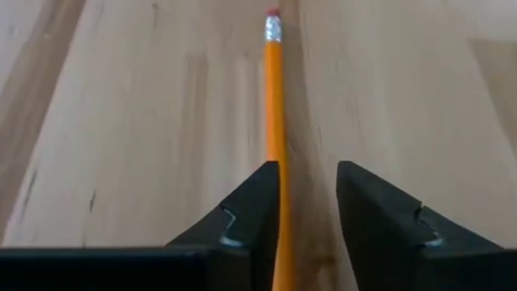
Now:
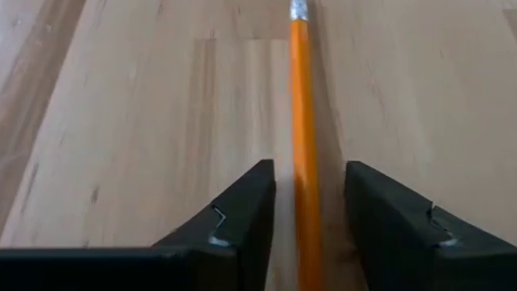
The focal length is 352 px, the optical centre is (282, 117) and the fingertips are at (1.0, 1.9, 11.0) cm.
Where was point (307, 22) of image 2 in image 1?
[280, 43]
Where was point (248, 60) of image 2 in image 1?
[238, 77]
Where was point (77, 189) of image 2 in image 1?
[75, 193]
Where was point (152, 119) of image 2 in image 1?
[147, 130]
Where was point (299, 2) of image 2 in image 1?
[273, 24]
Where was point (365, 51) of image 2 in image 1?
[343, 71]
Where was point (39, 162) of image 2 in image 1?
[39, 166]
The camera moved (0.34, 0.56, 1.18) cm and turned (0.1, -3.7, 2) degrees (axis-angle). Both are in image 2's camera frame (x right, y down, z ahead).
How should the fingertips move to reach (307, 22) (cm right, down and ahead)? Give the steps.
Same point in image 1: (280, 43)
Lens distortion: small
Without the rotation = (280, 43) rotated by (-0.1, 3.7, -2) degrees = (300, 43)
Disparity in y = 43 - 22 = 21 px
Pixels from centre = 43 - 117 = -74 px
Depth = (focal length * move down - pixels from centre * move ahead) / disparity = (352 * 0.56 - (-74) * 1.18) / 21 = (197.12 - (-87.32)) / 21 = 284.44 / 21 = 13.5 cm
Right of the camera = (x - centre x) * depth / focal length = (307 - 282) * 13.5 / 352 = 1.0 cm
Down from the camera = (y - centre y) * depth / focal length = (22 - 117) * 13.5 / 352 = -3.6 cm
Offset = (right, down, depth) - fingertips = (1.0, -3.6, 13.5) - (1.0, 1.9, 11.0) = (0.0, -5.5, 2.5) cm
Between the fingers? no
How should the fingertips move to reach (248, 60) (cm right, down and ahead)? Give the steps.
Same point in image 1: (238, 77)
Lens distortion: small
Without the rotation = (238, 77) rotated by (-0.1, 3.7, -2) degrees = (260, 79)
Disparity in y = 79 - 60 = 19 px
Pixels from centre = 79 - 117 = -38 px
Depth = (focal length * move down - pixels from centre * move ahead) / disparity = (352 * 0.56 - (-38) * 1.18) / 19 = (197.12 - (-44.84)) / 19 = 241.96 / 19 = 12.7 cm
Right of the camera = (x - centre x) * depth / focal length = (248 - 282) * 12.7 / 352 = -1.2 cm
Down from the camera = (y - centre y) * depth / focal length = (60 - 117) * 12.7 / 352 = -2.1 cm
Offset = (right, down, depth) - fingertips = (-1.2, -2.1, 12.7) - (1.0, 1.9, 11.0) = (-2.2, -4.0, 1.7) cm
Between the fingers? no
